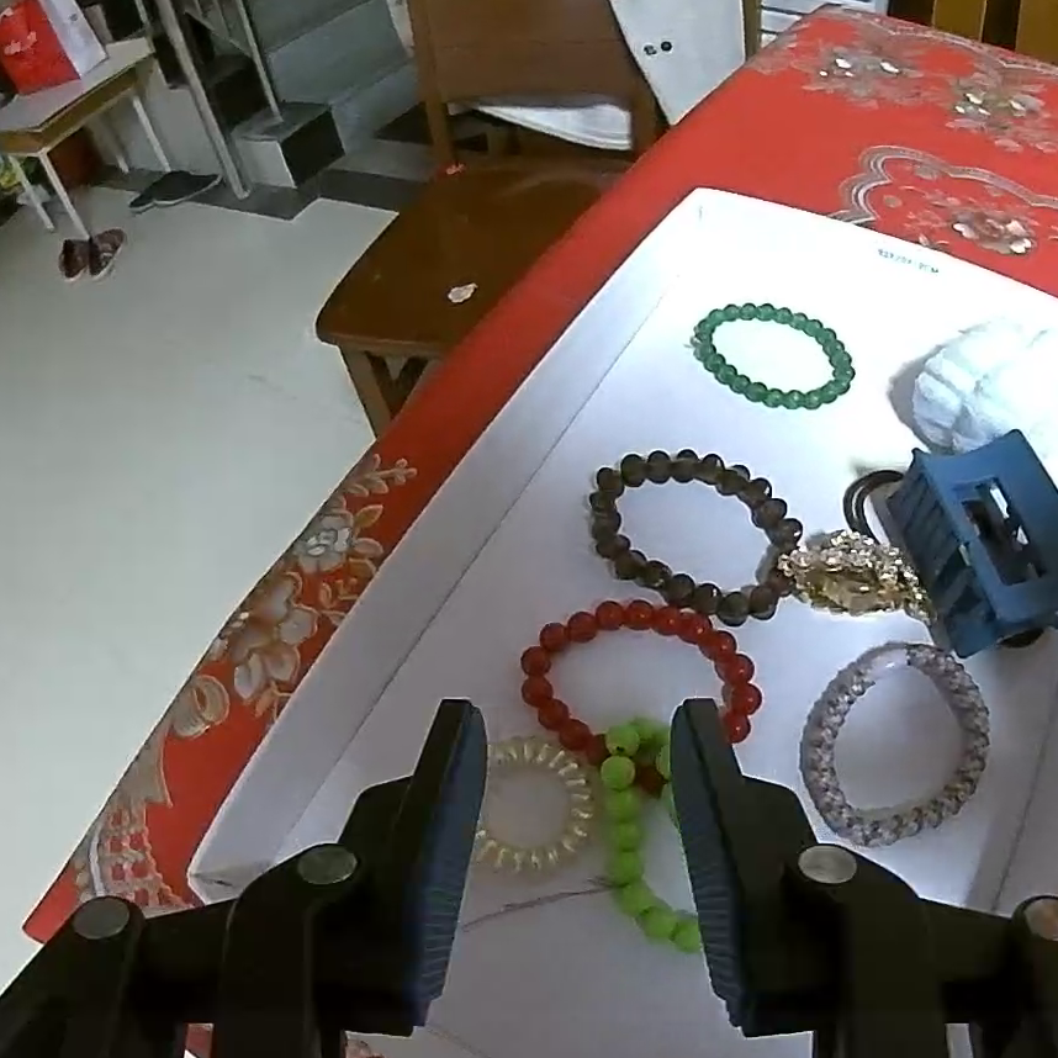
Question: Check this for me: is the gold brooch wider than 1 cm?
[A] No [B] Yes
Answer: [B] Yes

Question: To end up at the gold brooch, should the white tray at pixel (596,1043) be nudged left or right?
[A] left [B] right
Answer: [B] right

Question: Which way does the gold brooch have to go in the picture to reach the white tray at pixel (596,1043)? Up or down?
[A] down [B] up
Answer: [A] down

